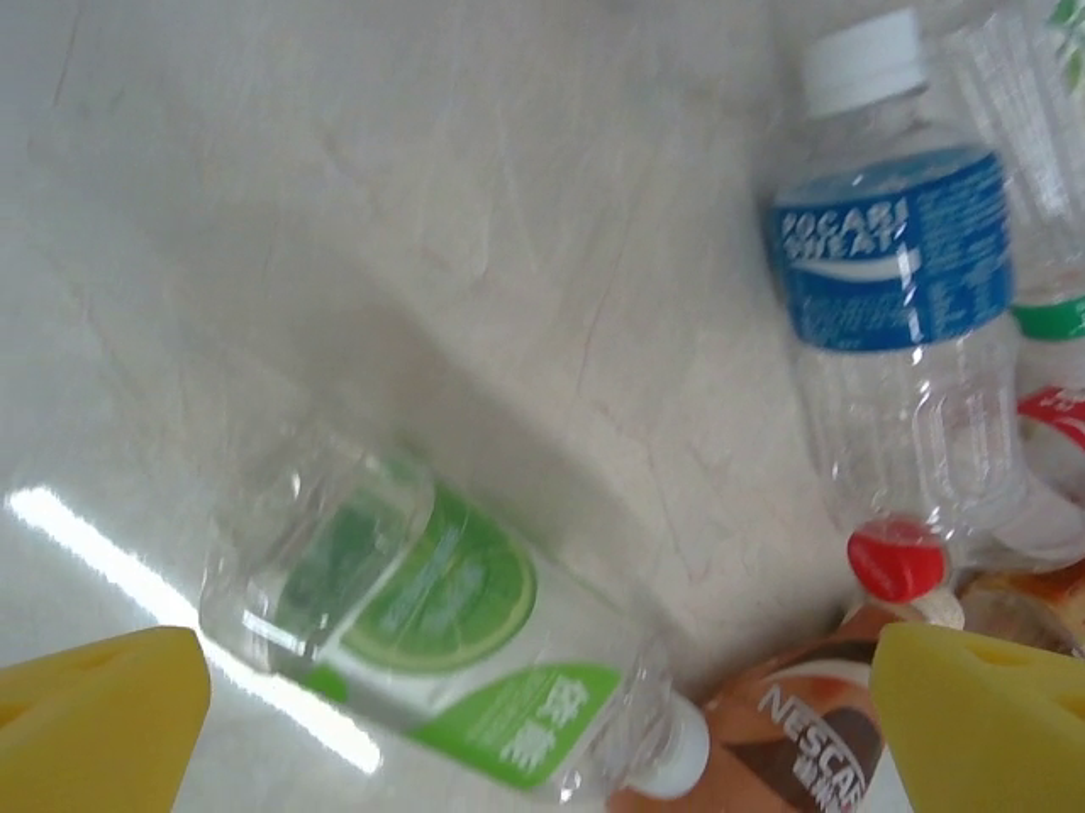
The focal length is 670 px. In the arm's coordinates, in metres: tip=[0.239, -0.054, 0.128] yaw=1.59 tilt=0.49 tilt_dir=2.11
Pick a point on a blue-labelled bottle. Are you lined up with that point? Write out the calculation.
Blue-labelled bottle: at (890, 229)
Where the gripper would land: (417, 514)
Gap right in the image: about 0.130 m
Gap up in the image: about 0.063 m
Image right, in the arm's axes = (cos(yaw), sin(yaw)) = (cos(1.59), sin(1.59)) = (-0.019, 1.000)
Image up, in the arm's axes = (-sin(yaw), cos(yaw)) = (-1.000, -0.019)
Move = gap right * image right + gap up * image up = 0.130 * (-0.019, 1.000) + 0.063 * (-1.000, -0.019) = (-0.065, 0.129) m
Goal = tip + move = (0.239, -0.054) + (-0.065, 0.129) = (0.174, 0.075) m
Distance to move = sqrt((-0.065)^2 + 0.129^2) = 0.144 m
Lined up (within 0.02 m)? 0.144 >= 0.02, so no
